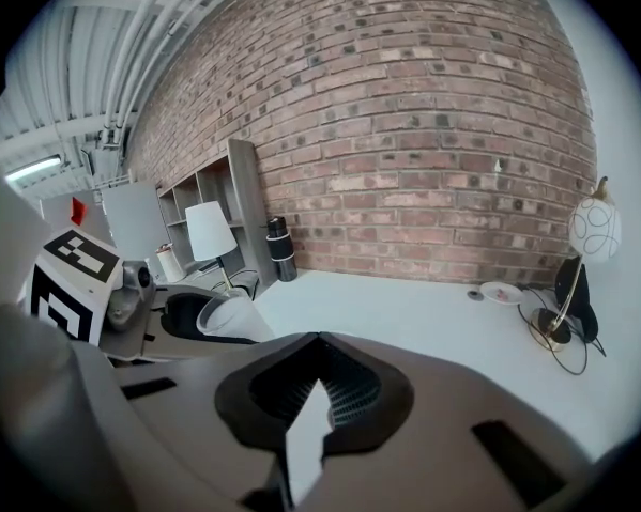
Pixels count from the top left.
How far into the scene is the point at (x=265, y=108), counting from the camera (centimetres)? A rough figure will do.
48 centimetres
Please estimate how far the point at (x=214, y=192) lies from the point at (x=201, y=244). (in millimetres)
372 millimetres
